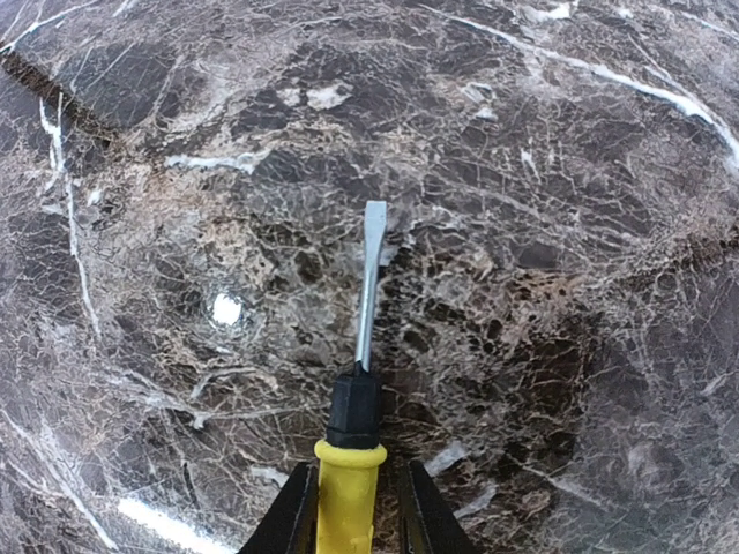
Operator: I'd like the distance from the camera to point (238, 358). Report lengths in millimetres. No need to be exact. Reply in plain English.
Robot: The depth is 120 mm.
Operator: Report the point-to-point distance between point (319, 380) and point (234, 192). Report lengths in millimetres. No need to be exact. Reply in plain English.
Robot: 70 mm or so.
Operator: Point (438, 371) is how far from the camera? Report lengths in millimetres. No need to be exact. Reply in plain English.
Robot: Somewhere near 110 mm.
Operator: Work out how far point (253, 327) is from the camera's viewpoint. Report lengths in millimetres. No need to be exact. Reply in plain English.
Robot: The depth is 121 mm.
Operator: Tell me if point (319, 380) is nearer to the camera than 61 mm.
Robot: no
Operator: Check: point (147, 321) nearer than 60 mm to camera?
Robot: no
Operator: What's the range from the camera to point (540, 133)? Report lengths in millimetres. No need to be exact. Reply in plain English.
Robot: Its depth is about 119 mm.
